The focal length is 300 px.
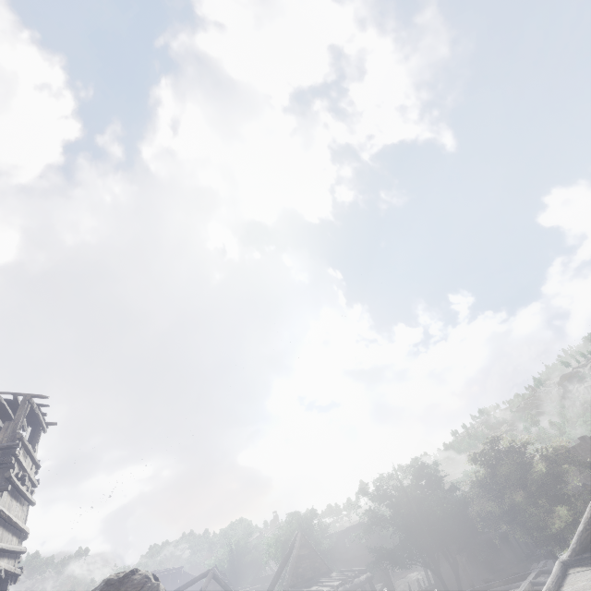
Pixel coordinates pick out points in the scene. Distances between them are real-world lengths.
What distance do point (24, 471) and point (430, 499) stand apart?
3301cm

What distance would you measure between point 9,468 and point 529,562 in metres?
41.0

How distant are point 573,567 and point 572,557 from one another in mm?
251

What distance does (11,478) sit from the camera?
10.7 m

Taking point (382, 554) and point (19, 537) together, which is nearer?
point (19, 537)

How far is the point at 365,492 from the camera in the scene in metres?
31.4

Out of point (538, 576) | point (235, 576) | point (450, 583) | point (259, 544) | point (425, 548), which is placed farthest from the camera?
point (259, 544)

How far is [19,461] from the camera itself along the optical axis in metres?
11.4

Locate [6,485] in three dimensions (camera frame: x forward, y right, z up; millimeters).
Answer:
(10281, -10072, -6602)

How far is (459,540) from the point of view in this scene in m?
27.2

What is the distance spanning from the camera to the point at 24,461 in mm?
11797

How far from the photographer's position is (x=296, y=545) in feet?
76.6

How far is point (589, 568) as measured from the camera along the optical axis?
331 inches

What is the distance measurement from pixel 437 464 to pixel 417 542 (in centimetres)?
723

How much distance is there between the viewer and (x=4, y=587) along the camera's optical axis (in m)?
10.6

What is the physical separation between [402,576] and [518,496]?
6658 centimetres

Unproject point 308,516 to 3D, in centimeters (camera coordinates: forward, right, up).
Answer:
(3569, 162, -2671)

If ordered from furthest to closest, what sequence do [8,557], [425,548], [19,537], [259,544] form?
[259,544] → [425,548] → [19,537] → [8,557]

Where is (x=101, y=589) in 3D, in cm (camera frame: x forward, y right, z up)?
(407, -268, -406)

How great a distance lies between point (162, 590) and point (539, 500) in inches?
1137

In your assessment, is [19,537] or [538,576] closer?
[19,537]

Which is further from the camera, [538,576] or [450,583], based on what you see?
[450,583]

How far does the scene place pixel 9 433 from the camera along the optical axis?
11.5m
